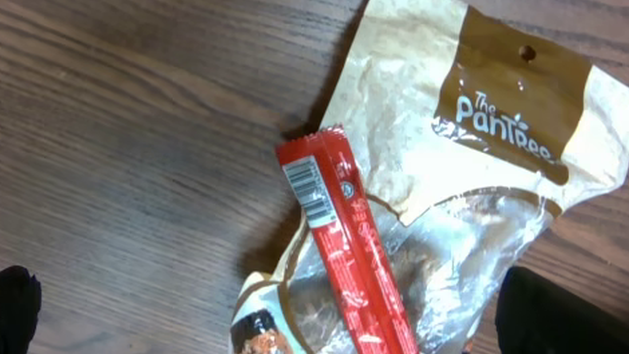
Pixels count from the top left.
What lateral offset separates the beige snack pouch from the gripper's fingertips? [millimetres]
right: 106

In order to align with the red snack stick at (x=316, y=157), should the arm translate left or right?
right

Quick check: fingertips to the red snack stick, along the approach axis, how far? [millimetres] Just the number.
106

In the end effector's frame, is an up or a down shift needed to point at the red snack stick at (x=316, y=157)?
down

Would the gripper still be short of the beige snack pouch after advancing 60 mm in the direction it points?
Yes.

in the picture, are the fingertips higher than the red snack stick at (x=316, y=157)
No.

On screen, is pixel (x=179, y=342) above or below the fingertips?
Below.

